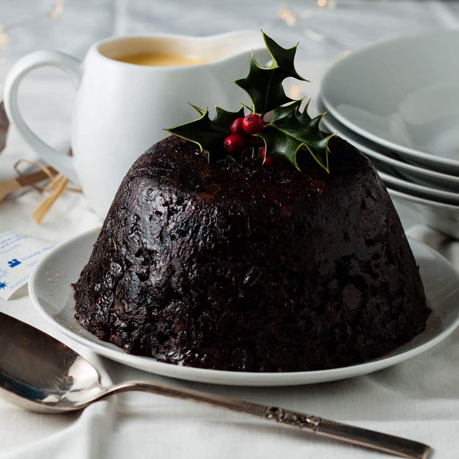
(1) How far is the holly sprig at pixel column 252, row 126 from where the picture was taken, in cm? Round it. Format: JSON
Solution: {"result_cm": 44}
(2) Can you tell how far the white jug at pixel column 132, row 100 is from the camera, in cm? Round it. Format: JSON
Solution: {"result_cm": 53}
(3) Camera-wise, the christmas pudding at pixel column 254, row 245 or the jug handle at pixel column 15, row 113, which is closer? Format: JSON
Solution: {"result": "christmas pudding"}
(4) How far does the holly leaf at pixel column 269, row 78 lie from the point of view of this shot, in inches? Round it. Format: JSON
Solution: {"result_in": 17}
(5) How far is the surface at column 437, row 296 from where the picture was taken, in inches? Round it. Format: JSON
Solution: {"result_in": 19}
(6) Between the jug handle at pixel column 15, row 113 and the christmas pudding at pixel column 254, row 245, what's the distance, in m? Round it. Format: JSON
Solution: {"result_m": 0.20}
